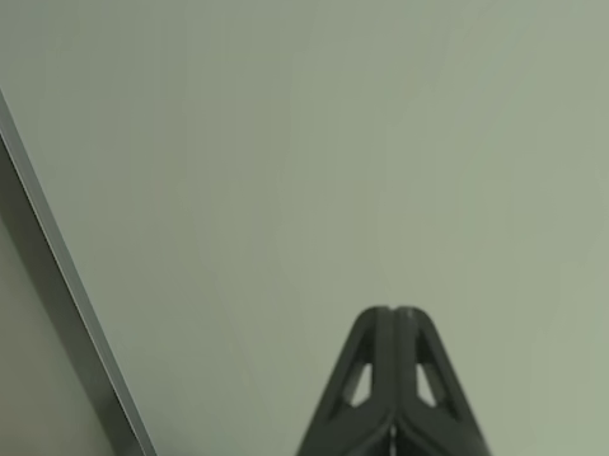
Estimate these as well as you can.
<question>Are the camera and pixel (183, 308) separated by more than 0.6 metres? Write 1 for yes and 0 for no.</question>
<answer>1</answer>
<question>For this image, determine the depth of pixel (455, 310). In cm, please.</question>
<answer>Approximately 68.0 centimetres.</answer>
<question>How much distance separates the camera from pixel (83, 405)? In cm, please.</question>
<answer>Approximately 88.6 centimetres.</answer>
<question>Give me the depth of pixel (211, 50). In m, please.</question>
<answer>Approximately 0.584 metres.</answer>
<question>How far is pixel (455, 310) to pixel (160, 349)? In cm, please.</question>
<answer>Approximately 37.3 centimetres.</answer>
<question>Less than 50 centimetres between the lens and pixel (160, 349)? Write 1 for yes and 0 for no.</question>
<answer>0</answer>
